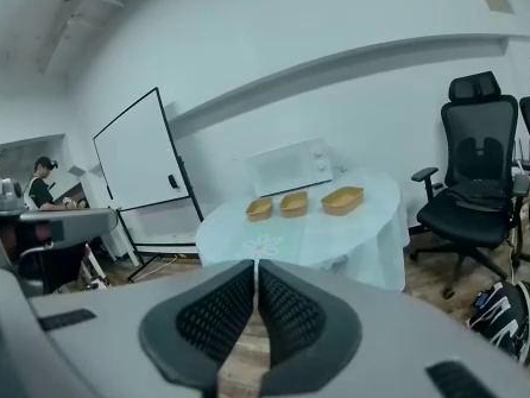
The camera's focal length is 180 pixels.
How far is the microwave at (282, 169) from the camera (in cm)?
98.8
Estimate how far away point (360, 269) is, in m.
0.430
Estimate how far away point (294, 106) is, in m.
1.240
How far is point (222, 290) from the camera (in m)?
0.072
